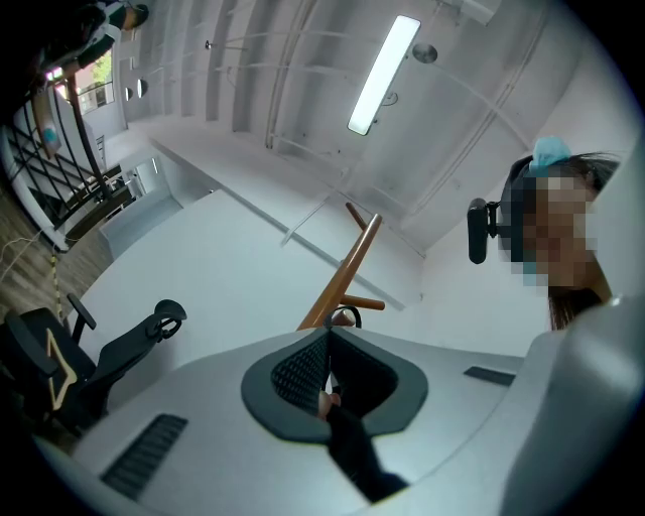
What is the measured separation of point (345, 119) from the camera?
1498mm

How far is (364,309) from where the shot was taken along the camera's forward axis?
1.168 metres

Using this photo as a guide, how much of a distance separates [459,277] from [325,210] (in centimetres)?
145.2

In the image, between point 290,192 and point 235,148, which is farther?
point 235,148

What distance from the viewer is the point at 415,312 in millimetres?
1270

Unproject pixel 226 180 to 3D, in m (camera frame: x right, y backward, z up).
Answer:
(-1.086, -1.428, 0.848)

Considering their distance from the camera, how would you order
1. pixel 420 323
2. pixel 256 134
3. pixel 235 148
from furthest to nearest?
pixel 256 134, pixel 235 148, pixel 420 323

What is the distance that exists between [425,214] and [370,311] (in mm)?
1306

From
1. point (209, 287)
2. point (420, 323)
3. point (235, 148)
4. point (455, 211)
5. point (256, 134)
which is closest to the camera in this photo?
point (209, 287)

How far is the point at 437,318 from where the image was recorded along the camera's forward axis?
1.017m

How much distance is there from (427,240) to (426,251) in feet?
0.473

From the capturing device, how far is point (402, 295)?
1.311 meters

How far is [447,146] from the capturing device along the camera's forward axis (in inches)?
44.84

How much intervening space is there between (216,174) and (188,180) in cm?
198.8

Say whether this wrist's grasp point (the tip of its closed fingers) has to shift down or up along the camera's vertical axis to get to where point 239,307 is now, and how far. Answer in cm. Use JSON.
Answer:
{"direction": "down", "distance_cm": 27.7}

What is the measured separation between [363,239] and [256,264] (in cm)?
95.3

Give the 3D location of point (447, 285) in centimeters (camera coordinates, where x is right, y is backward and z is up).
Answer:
(110.4, -111.7, -26.0)

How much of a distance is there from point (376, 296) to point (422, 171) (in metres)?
1.524

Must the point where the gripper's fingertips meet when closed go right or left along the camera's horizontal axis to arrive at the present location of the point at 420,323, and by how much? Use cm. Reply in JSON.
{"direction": "right", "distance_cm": 86.3}

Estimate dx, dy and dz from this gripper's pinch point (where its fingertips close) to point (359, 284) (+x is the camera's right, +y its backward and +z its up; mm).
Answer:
(303, -1177, -192)

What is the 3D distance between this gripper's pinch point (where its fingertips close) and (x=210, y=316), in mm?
1027

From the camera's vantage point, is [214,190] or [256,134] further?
[256,134]

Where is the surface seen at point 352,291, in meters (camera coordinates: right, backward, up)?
(0.238, -1.228, -0.293)

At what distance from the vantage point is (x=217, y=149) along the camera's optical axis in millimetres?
1731

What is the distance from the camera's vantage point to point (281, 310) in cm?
96.0

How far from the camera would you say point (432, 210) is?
147.7 cm

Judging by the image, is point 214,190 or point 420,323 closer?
point 420,323
